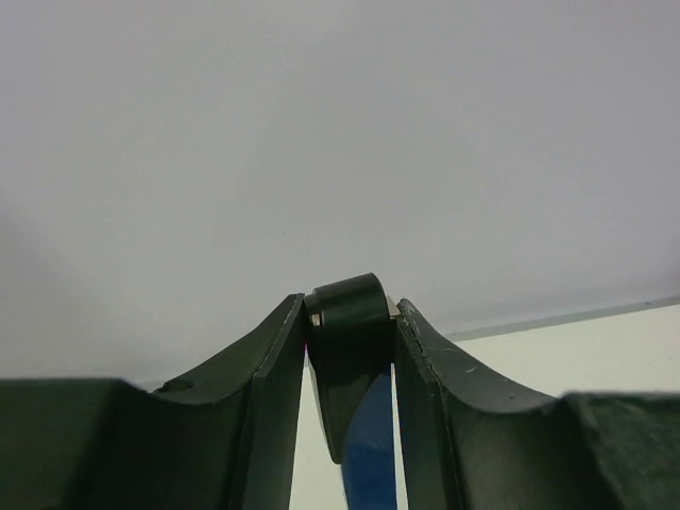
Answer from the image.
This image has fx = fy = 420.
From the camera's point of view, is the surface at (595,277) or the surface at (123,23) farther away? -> The surface at (595,277).
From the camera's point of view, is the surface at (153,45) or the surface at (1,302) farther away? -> The surface at (1,302).
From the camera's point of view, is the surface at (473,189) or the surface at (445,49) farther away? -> The surface at (473,189).
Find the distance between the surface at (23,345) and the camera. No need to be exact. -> 21 inches from the camera.
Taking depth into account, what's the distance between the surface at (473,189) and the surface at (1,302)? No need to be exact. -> approx 23 inches
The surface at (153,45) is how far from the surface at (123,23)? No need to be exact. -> Looks like 1 inch.
